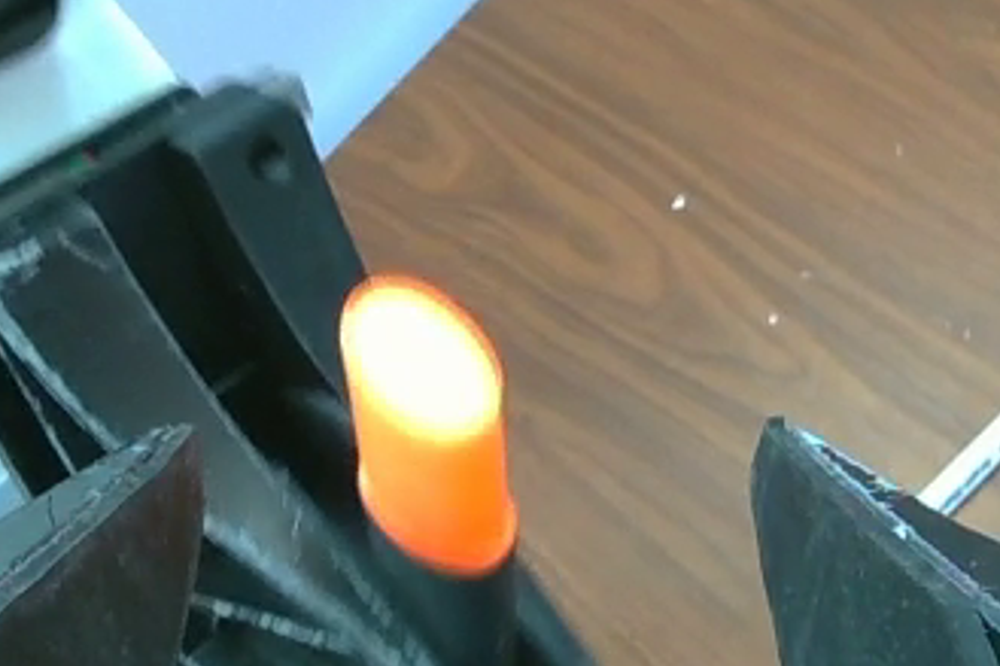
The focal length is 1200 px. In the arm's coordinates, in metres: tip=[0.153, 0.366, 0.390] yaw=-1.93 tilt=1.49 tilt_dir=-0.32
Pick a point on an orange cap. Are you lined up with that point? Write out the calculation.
Orange cap: pixel (420, 366)
Where the gripper would land if lowered straight down: (472, 451)
Error right in the image ≈ -0.002 m
Error up in the image ≈ 0.009 m
Image right, in the arm's axes = (cos(yaw), sin(yaw)) = (cos(-1.93), sin(-1.93)) = (-0.352, -0.936)
Image up, in the arm's axes = (-sin(yaw), cos(yaw)) = (0.936, -0.352)
Move = error right · image right + error up · image up = -0.002 · (-0.352, -0.936) + 0.009 · (0.936, -0.352) = (0.009, -0.001) m
Goal = tip + move = (0.153, 0.366) + (0.009, -0.001) = (0.162, 0.365) m
Distance to move = √(0.009² + (-0.001)²) = 0.009 m
Lined up (within 0.02 m)? 0.009 < 0.02, so yes
